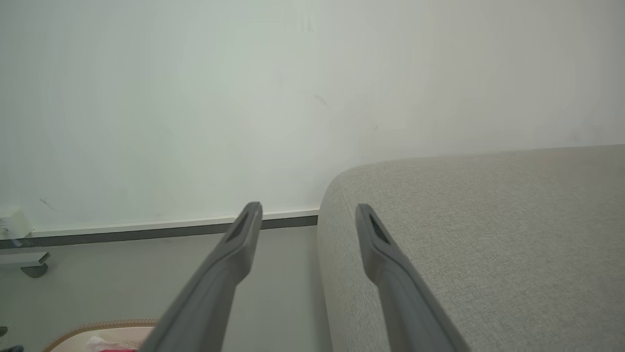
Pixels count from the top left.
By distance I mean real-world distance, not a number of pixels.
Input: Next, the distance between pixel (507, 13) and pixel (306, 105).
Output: 55.2 cm
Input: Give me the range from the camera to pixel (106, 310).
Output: 60.0 cm
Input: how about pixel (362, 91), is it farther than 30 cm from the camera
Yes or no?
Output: yes
